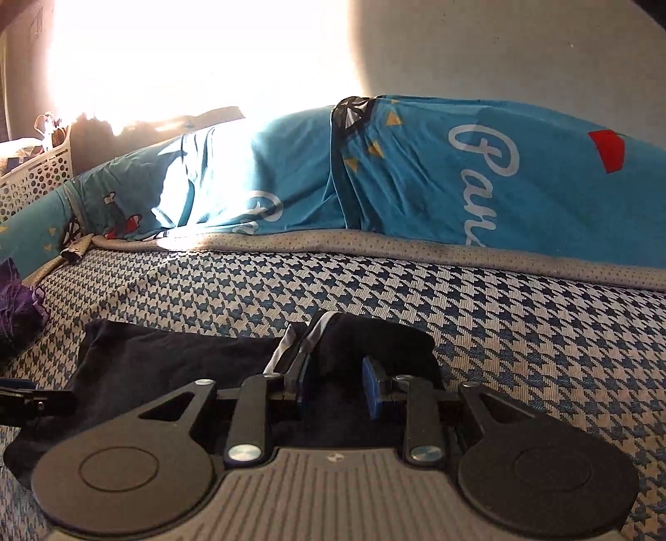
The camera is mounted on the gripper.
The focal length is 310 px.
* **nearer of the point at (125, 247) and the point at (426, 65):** The point at (426, 65)
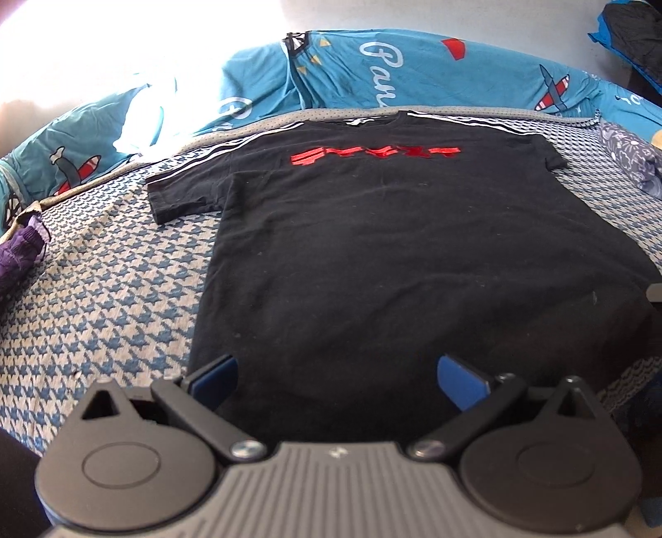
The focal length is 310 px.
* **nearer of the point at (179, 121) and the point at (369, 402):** The point at (369, 402)
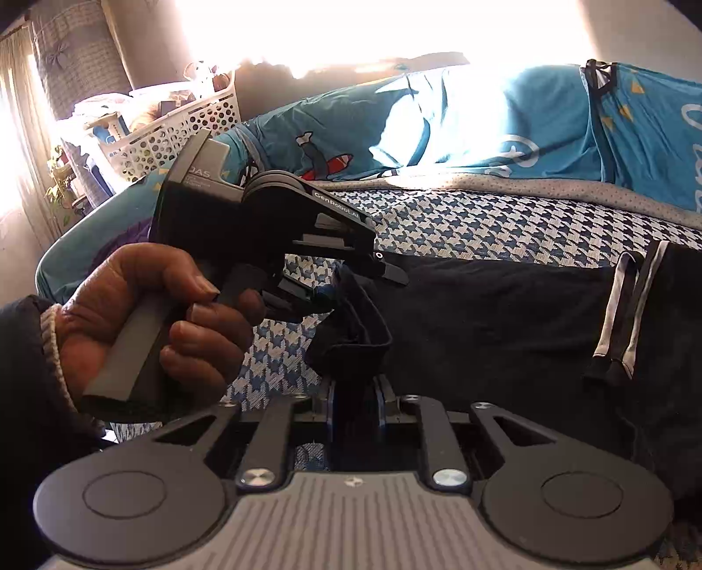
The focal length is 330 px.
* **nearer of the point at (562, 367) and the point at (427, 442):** The point at (427, 442)
